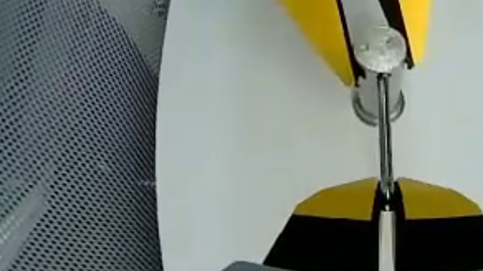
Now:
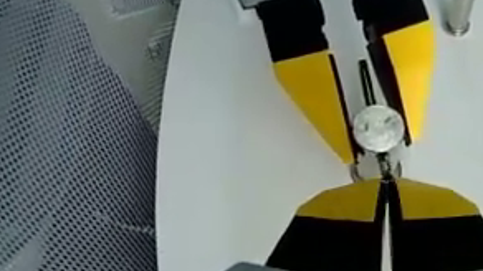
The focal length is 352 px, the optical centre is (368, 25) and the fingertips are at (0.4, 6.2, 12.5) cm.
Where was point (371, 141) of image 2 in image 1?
[372, 61]
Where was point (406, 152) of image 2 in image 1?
[408, 78]
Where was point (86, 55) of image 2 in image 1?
[89, 1]
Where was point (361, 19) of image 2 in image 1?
out of view
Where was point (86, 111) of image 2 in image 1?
[88, 56]
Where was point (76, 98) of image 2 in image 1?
[79, 44]
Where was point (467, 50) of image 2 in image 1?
out of view
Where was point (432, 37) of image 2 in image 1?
out of view
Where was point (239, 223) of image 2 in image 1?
[242, 167]
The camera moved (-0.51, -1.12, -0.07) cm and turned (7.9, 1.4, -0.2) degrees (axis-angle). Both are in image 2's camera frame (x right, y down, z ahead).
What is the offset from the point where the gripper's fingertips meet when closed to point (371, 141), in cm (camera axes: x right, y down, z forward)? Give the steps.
In image 1: (372, 61)
Lens distortion: too large to triangulate
Estimated depth ≈ 12.1 cm
Right of the camera = (x − centre x) × depth ÷ focal length = (371 − 368) × 12.1 ÷ 352 = 0.1 cm
Down from the camera = (y − centre y) × depth ÷ focal length = (141 − 25) × 12.1 ÷ 352 = 4.0 cm
Offset = (right, down, depth) − fingertips = (0.1, 4.0, 12.1) − (0.4, 6.2, 12.5) = (-0.3, -2.2, -0.4) cm
Between the fingers? no
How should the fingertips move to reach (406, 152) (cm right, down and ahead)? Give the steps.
In image 1: (408, 78)
Lens distortion: too large to triangulate
Estimated depth ≈ 18.2 cm
Right of the camera ≈ 2.0 cm
Down from the camera ≈ 6.9 cm
Offset = (right, down, depth) − fingertips = (2.0, 6.9, 18.2) − (0.4, 6.2, 12.5) = (1.6, 0.7, 5.7) cm
Between the fingers? no
